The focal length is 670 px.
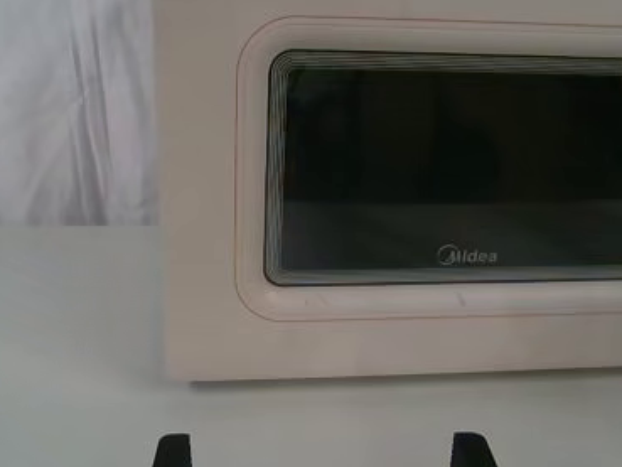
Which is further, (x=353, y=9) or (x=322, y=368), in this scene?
(x=322, y=368)

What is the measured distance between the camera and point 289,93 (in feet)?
1.030

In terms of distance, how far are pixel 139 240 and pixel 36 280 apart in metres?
0.106

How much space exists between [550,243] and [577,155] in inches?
2.00

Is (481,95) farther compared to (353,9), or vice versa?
(481,95)

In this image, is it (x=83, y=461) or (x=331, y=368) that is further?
(x=331, y=368)

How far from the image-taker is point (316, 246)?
1.150 feet

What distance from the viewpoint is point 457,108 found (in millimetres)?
333

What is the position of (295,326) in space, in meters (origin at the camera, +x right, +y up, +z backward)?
(-0.008, -0.050, -0.362)

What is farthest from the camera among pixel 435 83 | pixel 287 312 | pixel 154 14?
pixel 287 312

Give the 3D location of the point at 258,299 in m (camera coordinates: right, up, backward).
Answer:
(-0.028, -0.035, -0.352)

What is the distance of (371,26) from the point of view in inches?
11.99

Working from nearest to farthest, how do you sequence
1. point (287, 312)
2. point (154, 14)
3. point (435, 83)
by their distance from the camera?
point (154, 14)
point (435, 83)
point (287, 312)

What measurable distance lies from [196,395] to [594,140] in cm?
25.9

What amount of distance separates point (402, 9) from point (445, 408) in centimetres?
21.7

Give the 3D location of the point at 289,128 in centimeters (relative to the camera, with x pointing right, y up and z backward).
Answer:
(-1.1, 5.0, -32.2)

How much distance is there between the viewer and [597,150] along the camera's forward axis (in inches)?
13.98

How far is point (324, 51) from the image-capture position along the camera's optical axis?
0.307 m

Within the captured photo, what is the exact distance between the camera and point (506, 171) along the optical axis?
35.2 centimetres

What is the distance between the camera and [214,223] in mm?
329

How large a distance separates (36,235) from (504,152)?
0.433 m

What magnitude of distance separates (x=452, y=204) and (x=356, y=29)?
0.352 feet

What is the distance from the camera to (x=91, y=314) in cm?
46.8
